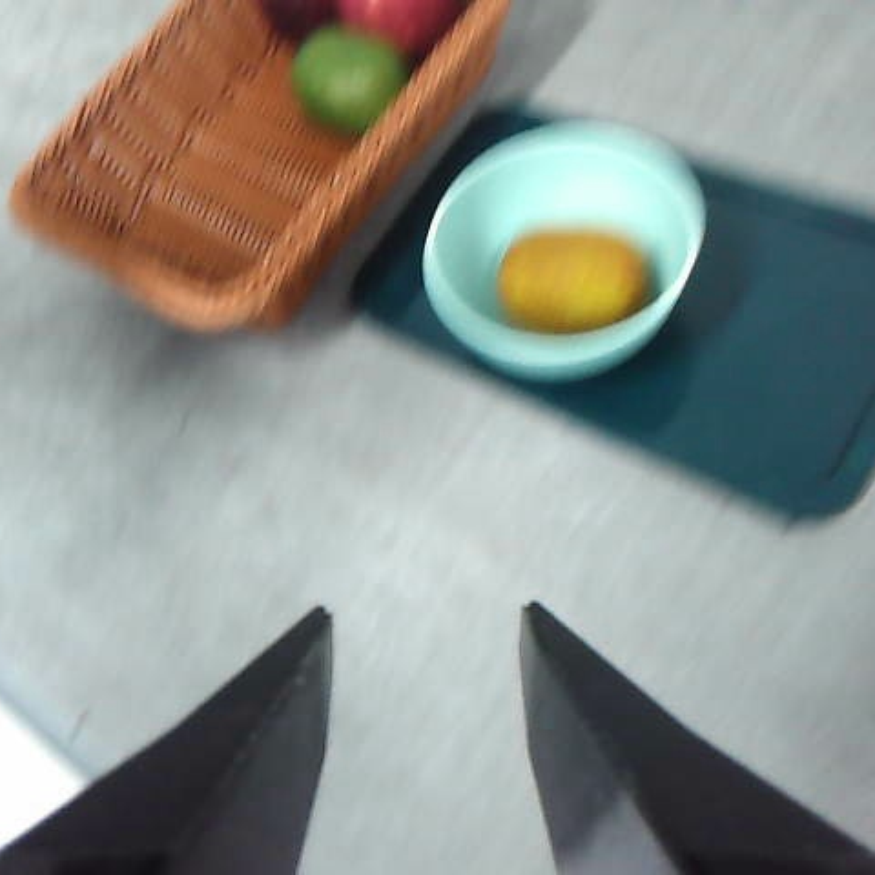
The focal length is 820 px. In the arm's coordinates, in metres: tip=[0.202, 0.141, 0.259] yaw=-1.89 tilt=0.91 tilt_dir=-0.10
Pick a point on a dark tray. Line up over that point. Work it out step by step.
Dark tray: at (775, 383)
Where the gripper would land: (587, 797)
Offset right in the picture ≈ 0.100 m
Offset up in the picture ≈ 0.168 m
Picture right, in the arm's axes = (cos(yaw), sin(yaw)) = (cos(-1.89), sin(-1.89)) = (-0.314, -0.949)
Picture up, in the arm's axes = (-sin(yaw), cos(yaw)) = (0.949, -0.314)
Move = offset right × picture right + offset up × picture up = 0.100 × (-0.314, -0.949) + 0.168 × (0.949, -0.314) = (0.128, -0.148) m
New position = tip + move = (0.202, 0.141) + (0.128, -0.148) = (0.330, -0.007) m
Length of the move = √(0.128² + (-0.148)²) = 0.196 m
Already lined up (within 0.02 m)? 0.196 ≥ 0.02, so no
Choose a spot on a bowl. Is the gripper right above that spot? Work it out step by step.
Bowl: at (567, 174)
Where the gripper would land: (587, 797)
Offset right in the picture ≈ 0.022 m (measured in the arm's xy plane; from this camera angle, the point appears left of the landing spot)
Offset up in the picture ≈ 0.278 m
Picture right, in the arm's axes = (cos(yaw), sin(yaw)) = (cos(-1.89), sin(-1.89)) = (-0.314, -0.949)
Picture up, in the arm's axes = (-sin(yaw), cos(yaw)) = (0.949, -0.314)
Move = offset right × picture right + offset up × picture up = 0.022 × (-0.314, -0.949) + 0.278 × (0.949, -0.314) = (0.257, -0.108) m
New position = tip + move = (0.202, 0.141) + (0.257, -0.108) = (0.459, 0.033) m
Length of the move = √(0.257² + (-0.108)²) = 0.279 m
Lined up (within 0.02 m)? 0.279 ≥ 0.02, so no
